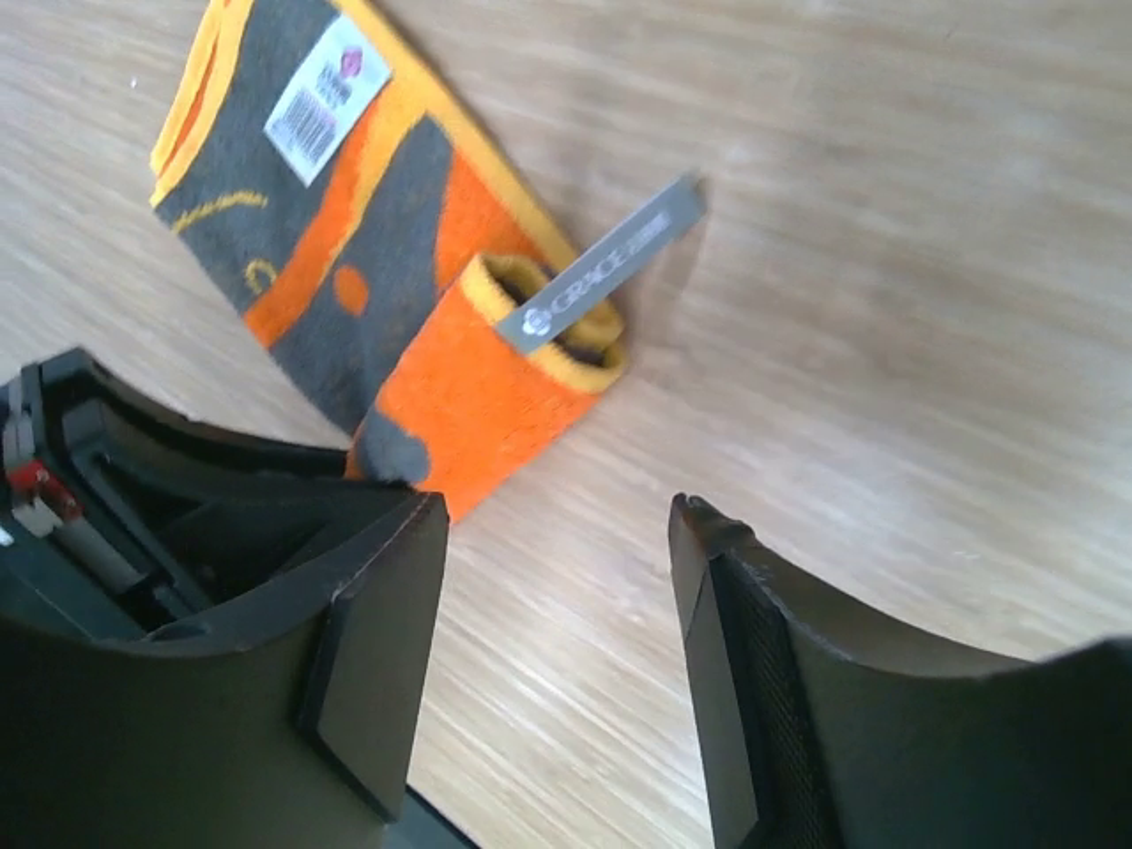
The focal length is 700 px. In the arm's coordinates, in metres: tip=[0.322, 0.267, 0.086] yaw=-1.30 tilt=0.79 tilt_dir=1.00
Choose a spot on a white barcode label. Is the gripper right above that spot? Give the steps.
White barcode label: at (344, 71)
Going straight down, the gripper lands at: (694, 422)
Error right in the image ≈ -0.129 m
Error up in the image ≈ 0.104 m
Image right, in the arm's axes = (cos(yaw), sin(yaw)) = (cos(-1.30), sin(-1.30)) = (0.267, -0.964)
Image up, in the arm's axes = (-sin(yaw), cos(yaw)) = (0.964, 0.267)
Move = error right × image right + error up × image up = -0.129 × (0.267, -0.964) + 0.104 × (0.964, 0.267) = (0.066, 0.152) m
Goal = tip + move = (0.322, 0.267) + (0.066, 0.152) = (0.388, 0.419) m
Distance to move = √(0.066² + 0.152²) = 0.166 m
Lined up (within 0.02 m)? 0.166 ≥ 0.02, so no
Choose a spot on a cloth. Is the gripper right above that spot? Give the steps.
Cloth: at (375, 273)
Going straight down, the gripper lands at: (694, 422)
Error right in the image ≈ -0.123 m
Error up in the image ≈ 0.036 m
Image right, in the arm's axes = (cos(yaw), sin(yaw)) = (cos(-1.30), sin(-1.30)) = (0.267, -0.964)
Image up, in the arm's axes = (-sin(yaw), cos(yaw)) = (0.964, 0.267)
Move = error right × image right + error up × image up = -0.123 × (0.267, -0.964) + 0.036 × (0.964, 0.267) = (0.002, 0.128) m
Goal = tip + move = (0.322, 0.267) + (0.002, 0.128) = (0.324, 0.395) m
Distance to move = √(0.002² + 0.128²) = 0.128 m
Lined up (within 0.02 m)? 0.128 ≥ 0.02, so no
